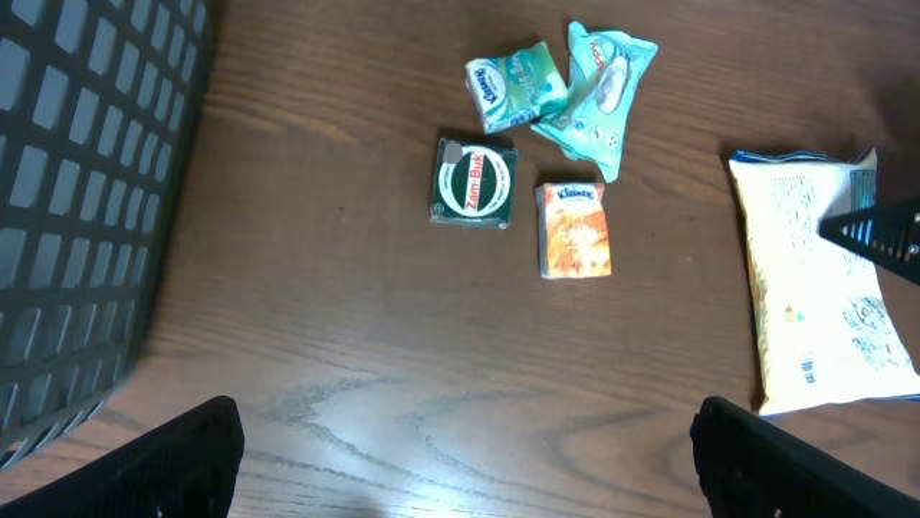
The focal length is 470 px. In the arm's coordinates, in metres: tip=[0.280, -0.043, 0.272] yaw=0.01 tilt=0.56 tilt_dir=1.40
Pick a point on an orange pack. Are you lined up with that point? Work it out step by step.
Orange pack: at (572, 222)
Going straight down, the gripper lands at: (422, 334)
Error right in the picture ≈ 0.112 m
Error up in the picture ≈ 0.088 m
Picture right, in the arm's axes = (cos(yaw), sin(yaw)) = (cos(0.01), sin(0.01)) = (1.000, 0.010)
Picture up, in the arm's axes = (-sin(yaw), cos(yaw)) = (-0.010, 1.000)
Move = error right * picture right + error up * picture up = 0.112 * (1.000, 0.010) + 0.088 * (-0.010, 1.000) = (0.111, 0.089) m
Goal = tip + move = (0.280, -0.043) + (0.111, 0.089) = (0.391, 0.046) m
Distance to move = sqrt(0.111^2 + 0.089^2) = 0.142 m
Lined up (within 0.02 m)? 0.142 >= 0.02, so no
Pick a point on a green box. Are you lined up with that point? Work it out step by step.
Green box: at (477, 166)
Going straight down, the gripper lands at: (422, 334)
Error right in the picture ≈ 0.040 m
Error up in the picture ≈ 0.132 m
Picture right, in the arm's axes = (cos(yaw), sin(yaw)) = (cos(0.01), sin(0.01)) = (1.000, 0.010)
Picture up, in the arm's axes = (-sin(yaw), cos(yaw)) = (-0.010, 1.000)
Move = error right * picture right + error up * picture up = 0.040 * (1.000, 0.010) + 0.132 * (-0.010, 1.000) = (0.039, 0.132) m
Goal = tip + move = (0.280, -0.043) + (0.039, 0.132) = (0.319, 0.089) m
Distance to move = sqrt(0.039^2 + 0.132^2) = 0.138 m
Lined up (within 0.02 m)? 0.138 >= 0.02, so no
